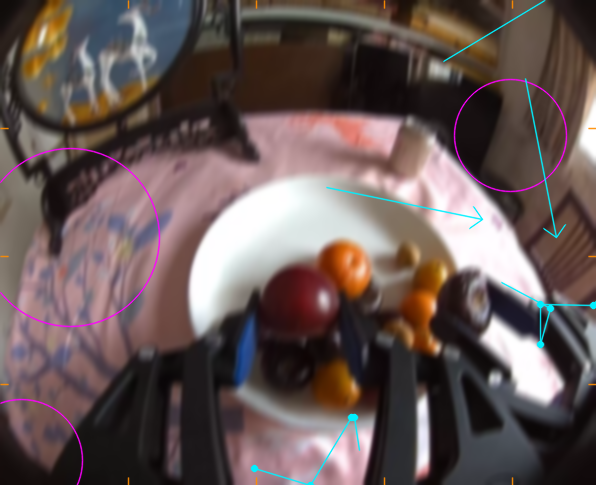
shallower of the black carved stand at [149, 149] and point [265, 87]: black carved stand at [149, 149]
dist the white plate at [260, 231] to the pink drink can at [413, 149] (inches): 9.9
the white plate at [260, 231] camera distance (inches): 9.3
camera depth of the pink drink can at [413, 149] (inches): 11.6
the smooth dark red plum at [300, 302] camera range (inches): 3.8
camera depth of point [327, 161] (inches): 13.7
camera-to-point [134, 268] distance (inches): 8.1
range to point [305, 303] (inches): 3.8
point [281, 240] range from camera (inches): 9.4
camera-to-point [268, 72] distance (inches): 31.1
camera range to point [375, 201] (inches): 10.2
